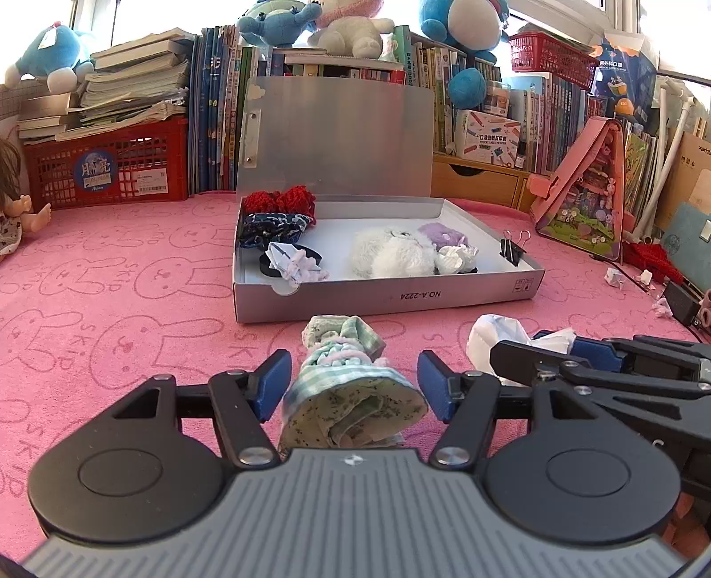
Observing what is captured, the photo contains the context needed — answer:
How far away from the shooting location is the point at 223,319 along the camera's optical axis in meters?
0.244

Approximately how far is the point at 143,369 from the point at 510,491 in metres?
0.221

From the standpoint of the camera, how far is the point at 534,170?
59.7 cm

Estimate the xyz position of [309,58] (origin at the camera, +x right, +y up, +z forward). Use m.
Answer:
(-0.076, 0.369, 0.463)

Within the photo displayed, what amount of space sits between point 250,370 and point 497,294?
23.1cm

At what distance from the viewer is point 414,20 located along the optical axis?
509 millimetres

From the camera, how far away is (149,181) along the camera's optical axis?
0.468 metres

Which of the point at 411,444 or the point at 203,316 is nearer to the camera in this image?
the point at 411,444

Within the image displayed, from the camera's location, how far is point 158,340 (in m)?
0.211

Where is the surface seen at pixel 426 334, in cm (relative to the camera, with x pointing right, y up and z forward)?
(5.5, -4.3, 25.4)

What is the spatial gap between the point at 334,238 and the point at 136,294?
23.0cm

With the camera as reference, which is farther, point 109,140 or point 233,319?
point 109,140

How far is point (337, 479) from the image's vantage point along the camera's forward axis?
0.052 meters

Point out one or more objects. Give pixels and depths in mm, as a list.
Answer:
- binder clip [513, 249]: 348 mm
- pink bunny-print tablecloth [133, 311]: 234 mm
- open grey cardboard box [387, 298]: 262 mm
- white fluffy toy [391, 254]: 291 mm
- red basket [107, 169]: 440 mm
- pink triangular case [587, 196]: 467 mm

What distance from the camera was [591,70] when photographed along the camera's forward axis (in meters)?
0.511

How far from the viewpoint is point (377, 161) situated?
0.519m

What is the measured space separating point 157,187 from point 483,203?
1.941ft

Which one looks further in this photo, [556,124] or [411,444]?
[556,124]
